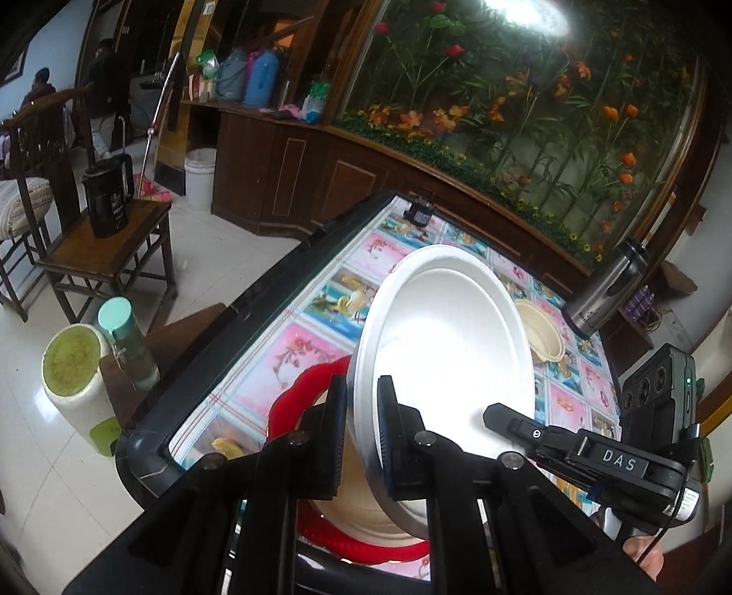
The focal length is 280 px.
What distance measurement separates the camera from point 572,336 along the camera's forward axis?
590 millimetres

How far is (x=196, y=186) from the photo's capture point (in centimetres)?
152.1

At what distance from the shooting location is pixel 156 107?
1188 millimetres

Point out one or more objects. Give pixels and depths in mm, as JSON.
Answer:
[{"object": "white plate", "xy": [450, 347], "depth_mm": 174}]

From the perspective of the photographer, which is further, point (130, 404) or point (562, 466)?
point (130, 404)

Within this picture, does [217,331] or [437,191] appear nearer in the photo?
[217,331]

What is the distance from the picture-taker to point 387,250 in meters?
0.53

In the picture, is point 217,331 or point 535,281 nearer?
point 217,331

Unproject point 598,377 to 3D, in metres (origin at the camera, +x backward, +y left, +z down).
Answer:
(-0.510, -0.578, 0.190)

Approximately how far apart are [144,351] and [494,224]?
4.752 ft

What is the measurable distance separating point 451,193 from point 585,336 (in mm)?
936

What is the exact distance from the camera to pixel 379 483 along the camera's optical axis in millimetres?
86

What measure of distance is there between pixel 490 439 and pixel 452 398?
0.146 feet

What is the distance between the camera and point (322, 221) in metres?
1.60

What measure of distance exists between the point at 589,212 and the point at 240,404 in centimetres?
170.8

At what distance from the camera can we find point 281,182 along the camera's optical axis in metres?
1.43

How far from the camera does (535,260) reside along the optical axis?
1.31 m

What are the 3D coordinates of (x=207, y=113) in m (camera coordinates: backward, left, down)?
(-1.395, 1.049, -1.247)
